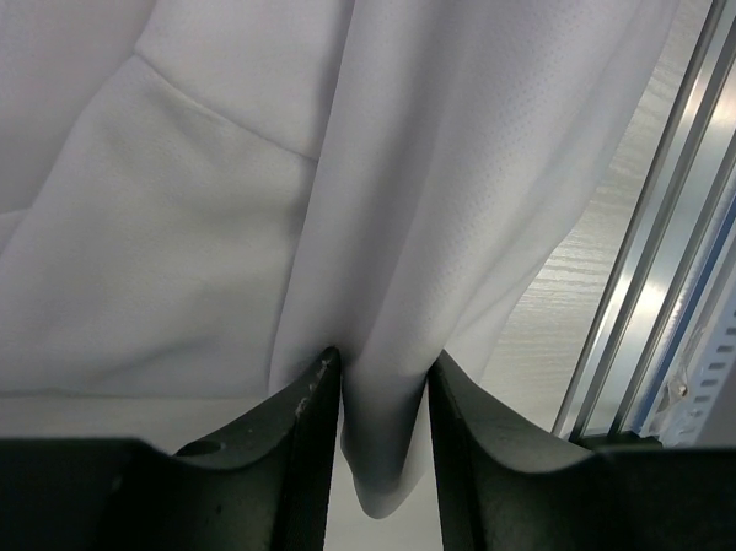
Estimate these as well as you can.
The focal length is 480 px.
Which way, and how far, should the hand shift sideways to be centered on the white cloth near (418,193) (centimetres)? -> 1.0 right
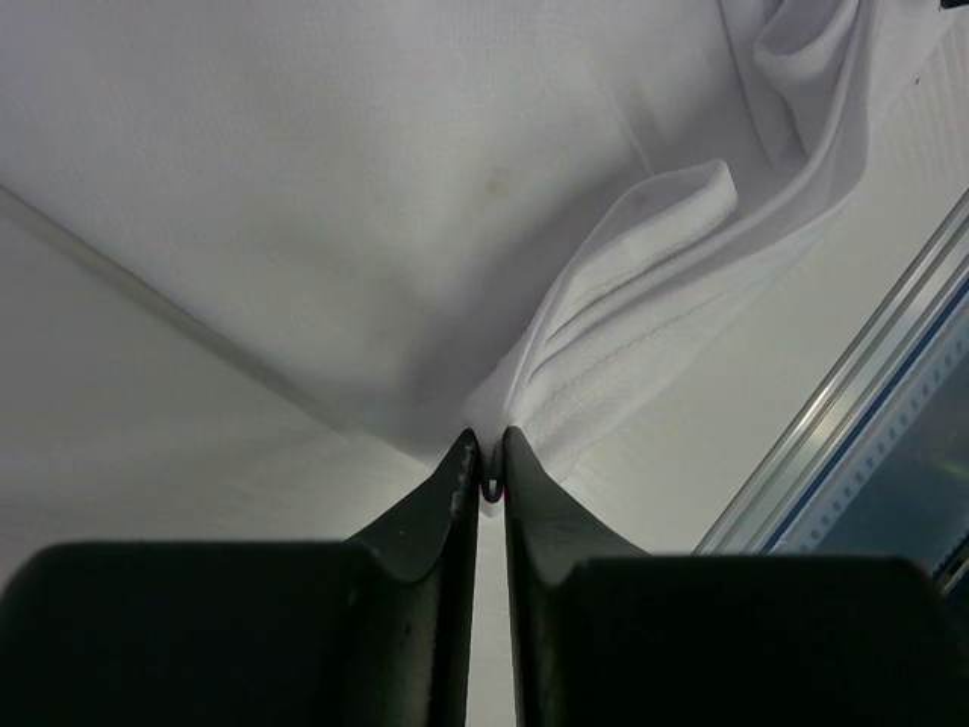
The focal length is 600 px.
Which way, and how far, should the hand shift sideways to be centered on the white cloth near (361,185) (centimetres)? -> 2.6 left
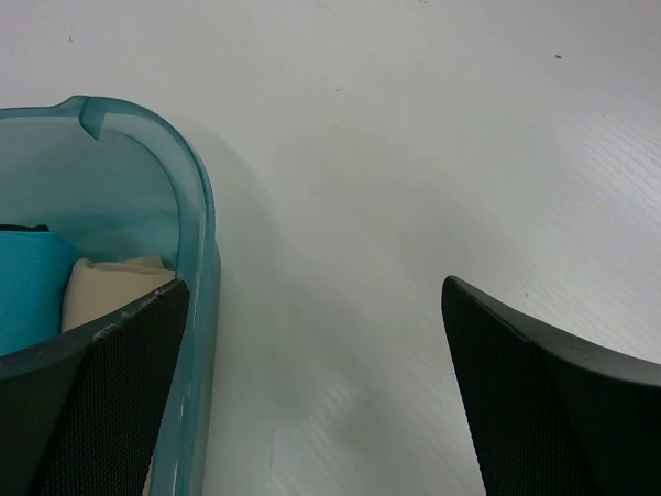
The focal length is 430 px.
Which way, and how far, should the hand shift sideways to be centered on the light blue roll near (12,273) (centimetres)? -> 14.1 left
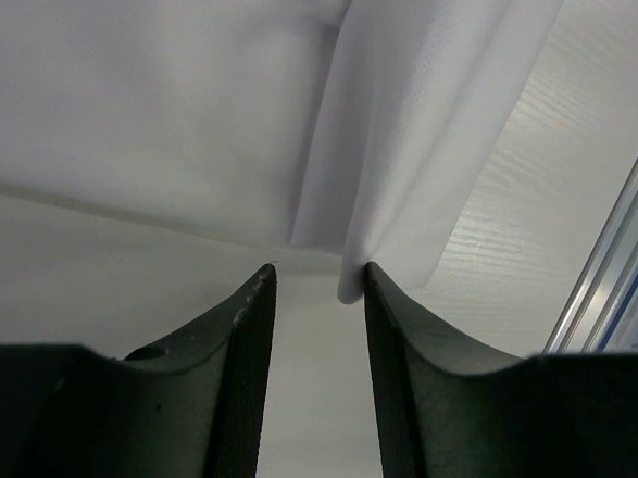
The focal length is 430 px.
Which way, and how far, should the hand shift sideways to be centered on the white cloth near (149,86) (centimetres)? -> 5.3 left
